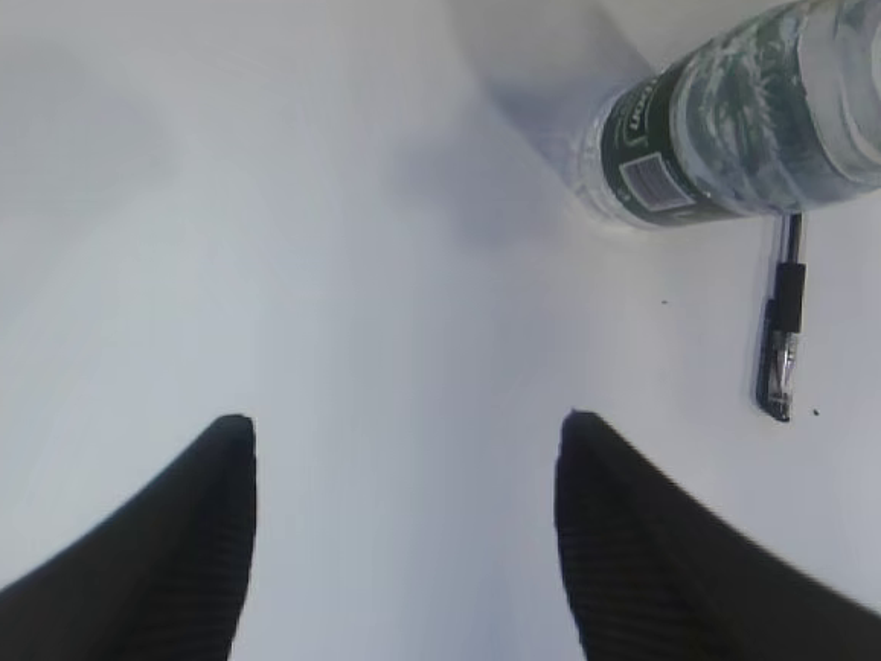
the bottle camera distance ... 20.4 cm.
required lateral move for the bottle ... Right.
